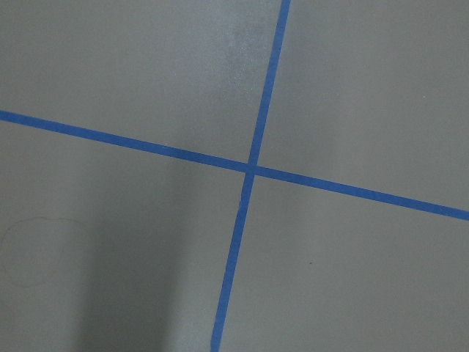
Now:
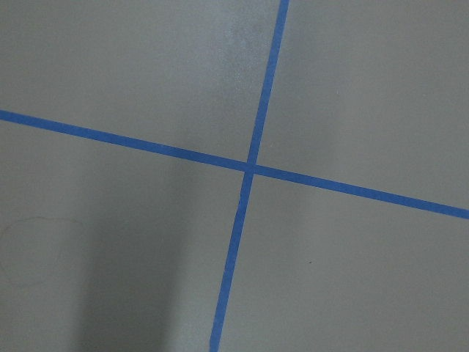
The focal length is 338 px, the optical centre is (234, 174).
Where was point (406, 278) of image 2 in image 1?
[405, 278]
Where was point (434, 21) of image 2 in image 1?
[434, 24]
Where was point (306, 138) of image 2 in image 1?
[307, 139]
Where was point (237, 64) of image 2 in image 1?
[238, 65]
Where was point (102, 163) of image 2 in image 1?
[103, 164]
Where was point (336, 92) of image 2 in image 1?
[336, 94]
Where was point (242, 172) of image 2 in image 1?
[243, 173]
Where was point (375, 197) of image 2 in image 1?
[375, 198]
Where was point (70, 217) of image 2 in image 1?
[72, 217]
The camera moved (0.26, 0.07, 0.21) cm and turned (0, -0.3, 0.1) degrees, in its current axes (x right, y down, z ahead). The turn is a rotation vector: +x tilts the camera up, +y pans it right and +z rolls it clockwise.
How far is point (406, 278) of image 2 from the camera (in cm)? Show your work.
Match in image 1: (405, 278)
Lens distortion: small
Without the rotation = (405, 278) rotated by (0, 0.3, -0.1) degrees = (407, 278)
Shift in x = 407 - 406 = 1 px, too small to triangulate
Depth: about 36.4 cm
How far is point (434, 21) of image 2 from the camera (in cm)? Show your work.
Match in image 1: (434, 24)
Lens distortion: small
Without the rotation = (434, 24) rotated by (0, 0.3, -0.1) degrees = (436, 23)
Shift in x = 436 - 434 = 2 px, too small to triangulate
Depth: about 39.6 cm
